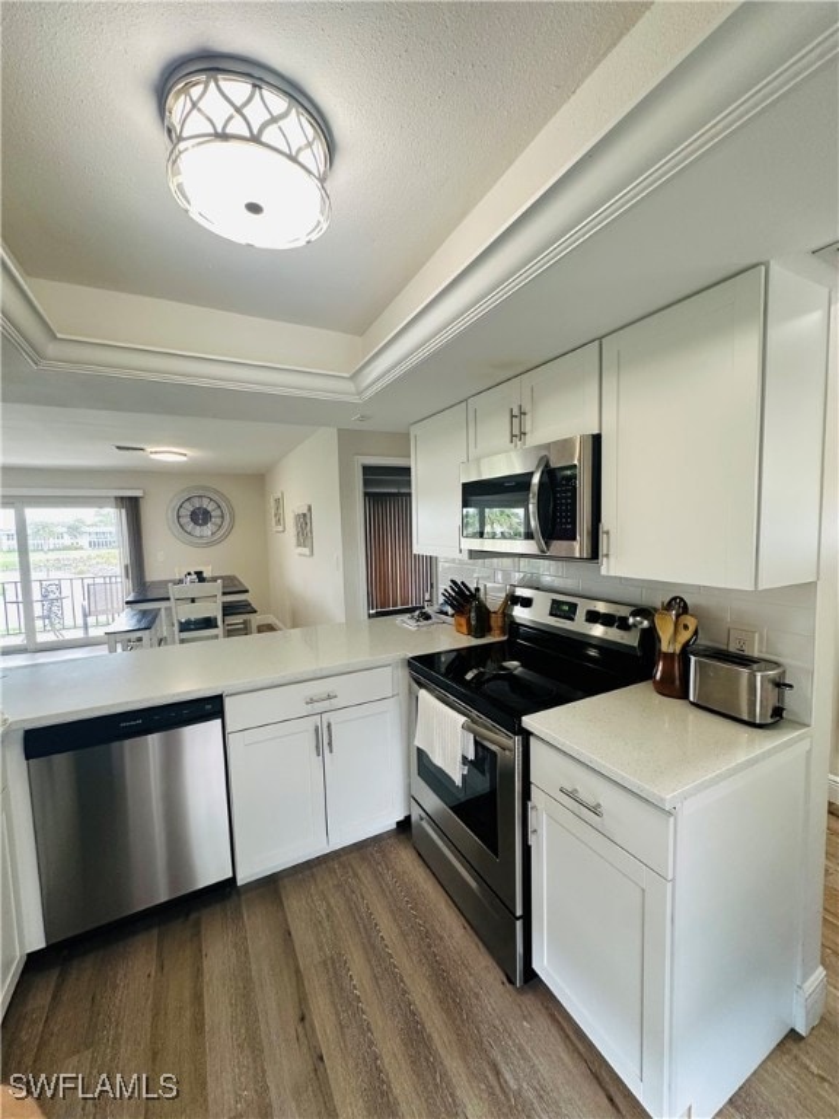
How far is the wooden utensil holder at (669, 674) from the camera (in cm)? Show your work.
Opposite edges: (669, 652), (669, 698)
True size: about 15.4 cm
Size in the image = 698 - 652 = 46 px
Focal length: about 450 px
Depth = focal length * true size / size in the image = 450 * 15.4 / 46 = 150.7 cm
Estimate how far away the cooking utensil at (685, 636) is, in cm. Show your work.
Opposite edges: (684, 613), (679, 654)
True size: about 13.4 cm
Size in the image = sqrt((684 - 679)^2 + (654 - 613)^2) = 41 px
Depth = focal length * true size / size in the image = 450 * 13.4 / 41 = 147.1 cm
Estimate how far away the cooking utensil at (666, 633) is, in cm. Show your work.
Opposite edges: (664, 609), (664, 652)
True size: about 14.4 cm
Size in the image = 652 - 609 = 43 px
Depth = focal length * true size / size in the image = 450 * 14.4 / 43 = 150.7 cm
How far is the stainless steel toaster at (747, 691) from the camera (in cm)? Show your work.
Opposite edges: (688, 663), (793, 688)
True size: about 31.5 cm
Size in the image = sqrt((793 - 688)^2 + (688 - 663)^2) = 108 px
Depth = focal length * true size / size in the image = 450 * 31.5 / 108 = 131.2 cm
